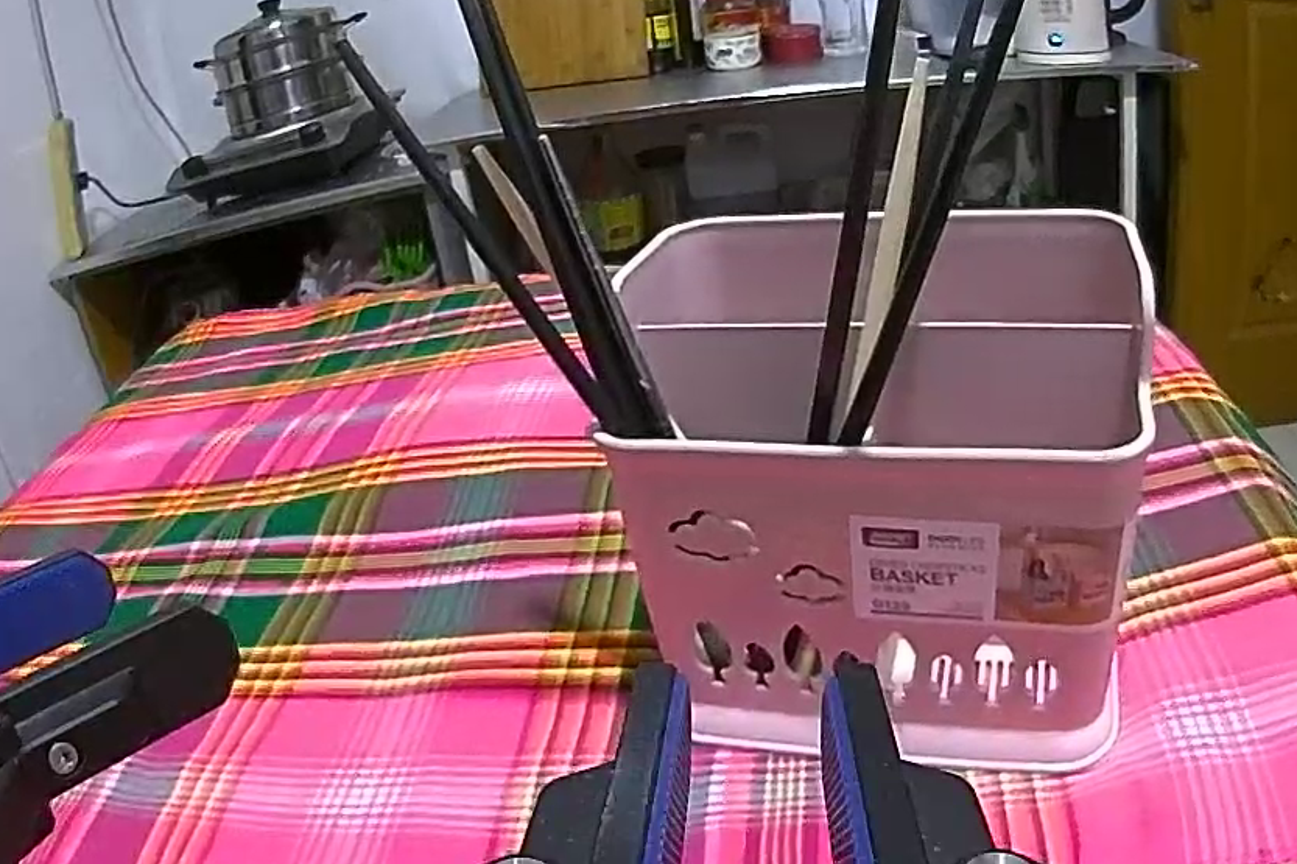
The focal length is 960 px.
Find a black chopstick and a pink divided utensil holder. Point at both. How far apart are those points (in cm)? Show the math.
Black chopstick: at (827, 375), depth ≈ 24.8 cm
Pink divided utensil holder: at (956, 551), depth ≈ 23.9 cm
Difference in the image plane ≈ 5.5 cm
Depth difference = 24.8 - 23.9 = 0.9 cm
Total distance = √(difference in the image plane² + depth difference²) = √(5.5² + 0.9²) = 5.6 cm
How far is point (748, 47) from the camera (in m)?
1.51
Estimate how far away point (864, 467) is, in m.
0.23
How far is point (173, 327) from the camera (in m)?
1.47
